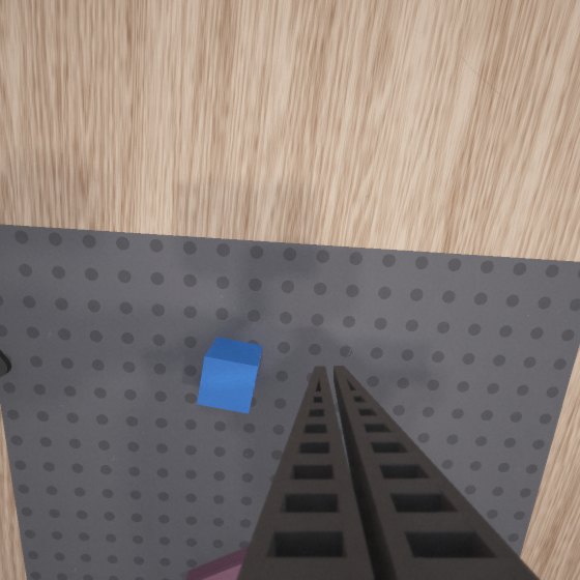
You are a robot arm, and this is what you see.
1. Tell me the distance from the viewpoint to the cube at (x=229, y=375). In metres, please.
0.171 metres
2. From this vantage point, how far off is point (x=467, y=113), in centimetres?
17.1 centimetres
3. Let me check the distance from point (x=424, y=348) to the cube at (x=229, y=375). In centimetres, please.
12.6 centimetres
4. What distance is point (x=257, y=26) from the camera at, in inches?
6.4 inches
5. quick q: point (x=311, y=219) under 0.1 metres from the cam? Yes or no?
no
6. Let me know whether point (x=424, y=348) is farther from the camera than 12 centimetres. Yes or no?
yes
